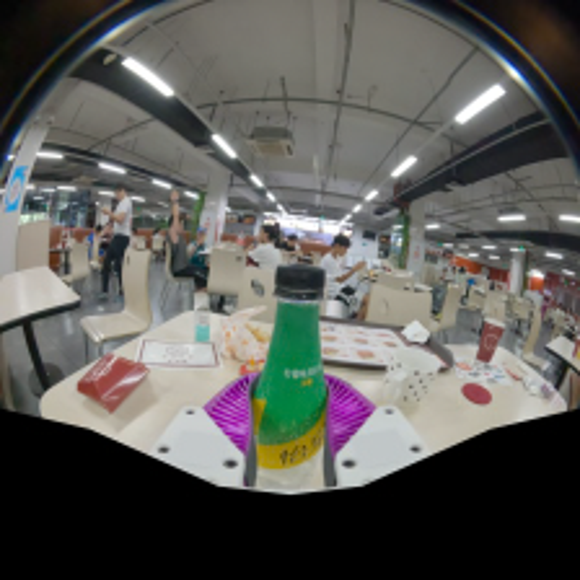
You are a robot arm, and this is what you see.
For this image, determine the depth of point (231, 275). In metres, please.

It's 2.027 m away.

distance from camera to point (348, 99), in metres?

It's about 2.674 m away.

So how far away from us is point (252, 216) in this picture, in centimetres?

The depth is 742.4 cm.

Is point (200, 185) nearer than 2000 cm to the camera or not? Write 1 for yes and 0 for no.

1

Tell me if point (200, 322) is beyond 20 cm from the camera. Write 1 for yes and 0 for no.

1

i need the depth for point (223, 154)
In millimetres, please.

It's about 4291 mm away.

